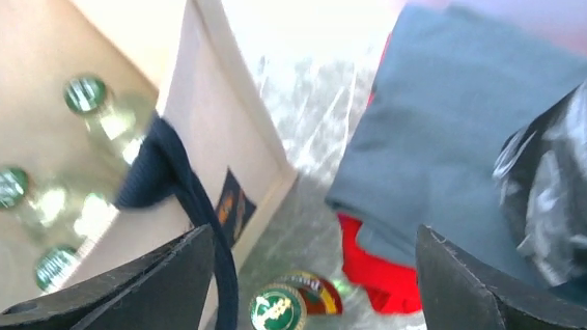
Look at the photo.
**Question:** To reach the Perrier bottle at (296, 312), which vertical direction in the picture must the green Chang cap at (86, 90) travel?
a. down b. up
**Answer:** a. down

**Question:** Horizontally in the photo, is the path from the green Chang cap at (86, 90) to the Perrier bottle to the right or to the left?
a. left b. right
**Answer:** b. right

**Question:** Which way, left or right, should the Perrier bottle be dragged across the image to reach the canvas bag at (43, 43)?
a. left b. right
**Answer:** a. left

